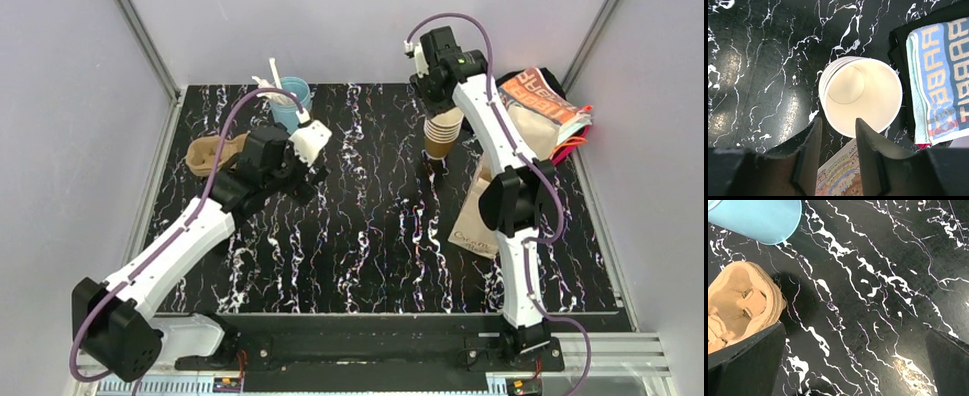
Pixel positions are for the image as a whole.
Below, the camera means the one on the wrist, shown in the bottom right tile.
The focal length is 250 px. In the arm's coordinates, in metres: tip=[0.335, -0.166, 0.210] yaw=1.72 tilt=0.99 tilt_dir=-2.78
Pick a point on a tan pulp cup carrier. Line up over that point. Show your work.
Tan pulp cup carrier: at (726, 310)
Where the gripper would land: (900, 326)
Error right in the picture ≈ -0.252 m
Error up in the picture ≈ 0.020 m
Picture right, in the arm's axes = (cos(yaw), sin(yaw)) = (cos(1.72), sin(1.72)) = (-0.149, 0.989)
Picture up, in the arm's axes = (-sin(yaw), cos(yaw)) = (-0.989, -0.149)
Move = error right · picture right + error up · picture up = -0.252 · (-0.149, 0.989) + 0.020 · (-0.989, -0.149) = (0.018, -0.252) m
Goal = tip + move = (0.335, -0.166) + (0.018, -0.252) = (0.353, -0.418) m
Distance to move = √(0.018² + (-0.252)²) = 0.253 m
Already lined up (within 0.02 m)? 0.253 ≥ 0.02, so no
